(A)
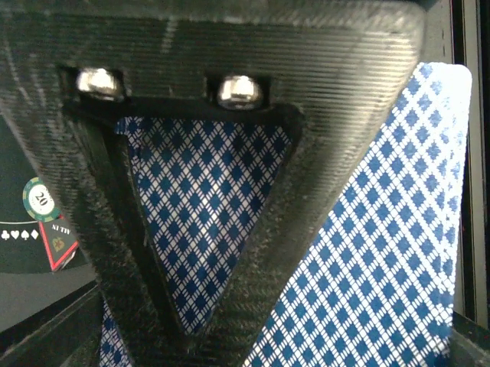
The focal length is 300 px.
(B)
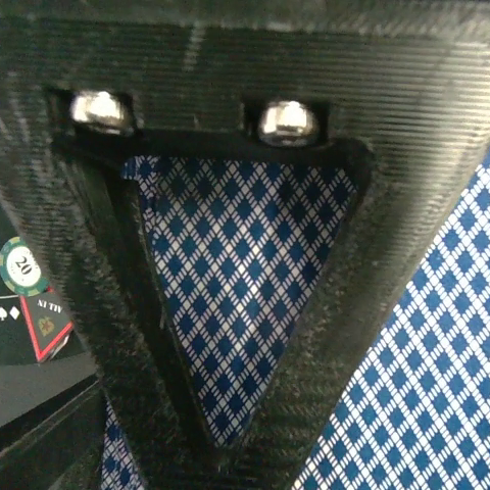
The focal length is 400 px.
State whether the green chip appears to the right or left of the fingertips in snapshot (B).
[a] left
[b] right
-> a
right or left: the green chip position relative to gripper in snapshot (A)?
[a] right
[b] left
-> b
